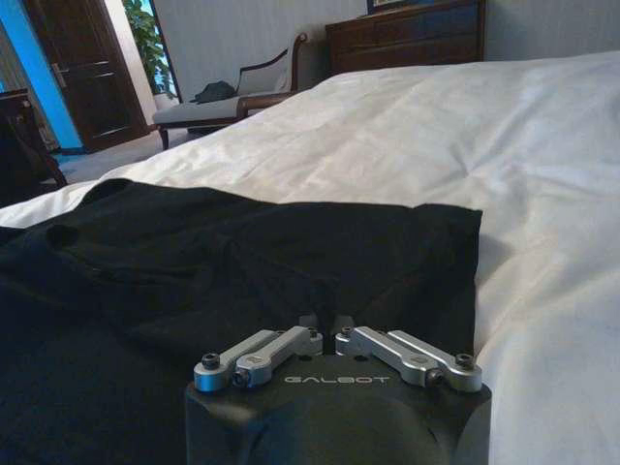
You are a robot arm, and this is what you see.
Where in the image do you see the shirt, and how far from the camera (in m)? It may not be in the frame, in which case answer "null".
x=241, y=262, 0.31 m
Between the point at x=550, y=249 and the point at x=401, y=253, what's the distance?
Approx. 0.13 m
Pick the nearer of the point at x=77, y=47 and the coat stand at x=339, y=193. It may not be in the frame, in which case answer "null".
null
